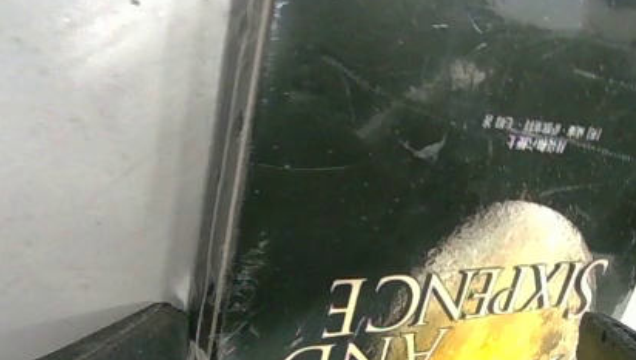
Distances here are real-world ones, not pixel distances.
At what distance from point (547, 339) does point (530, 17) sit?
101mm

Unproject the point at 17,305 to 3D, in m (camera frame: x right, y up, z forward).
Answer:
(-0.058, -0.025, 0.137)

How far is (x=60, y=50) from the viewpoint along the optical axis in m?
0.124

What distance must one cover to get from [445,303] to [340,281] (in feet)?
0.113

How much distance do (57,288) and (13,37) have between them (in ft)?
0.162

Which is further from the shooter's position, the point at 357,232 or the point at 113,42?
the point at 357,232

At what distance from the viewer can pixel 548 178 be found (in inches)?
6.74

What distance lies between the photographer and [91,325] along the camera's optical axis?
146 mm

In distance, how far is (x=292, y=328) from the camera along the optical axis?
15.1cm

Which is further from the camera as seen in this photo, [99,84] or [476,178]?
[476,178]

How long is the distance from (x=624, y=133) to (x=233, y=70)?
0.359 feet

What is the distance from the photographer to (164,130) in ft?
0.452

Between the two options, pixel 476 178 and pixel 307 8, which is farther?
pixel 476 178

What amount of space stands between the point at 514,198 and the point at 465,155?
0.91 inches

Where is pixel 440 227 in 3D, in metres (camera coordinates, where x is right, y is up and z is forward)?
(0.030, -0.012, 0.160)

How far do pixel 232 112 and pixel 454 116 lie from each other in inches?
1.92

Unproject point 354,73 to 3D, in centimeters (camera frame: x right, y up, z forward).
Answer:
(0.8, 2.1, 13.6)

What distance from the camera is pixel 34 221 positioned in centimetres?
13.3

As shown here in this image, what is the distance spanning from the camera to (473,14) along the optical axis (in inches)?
5.64

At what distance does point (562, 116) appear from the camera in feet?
0.543

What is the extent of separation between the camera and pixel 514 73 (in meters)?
0.154
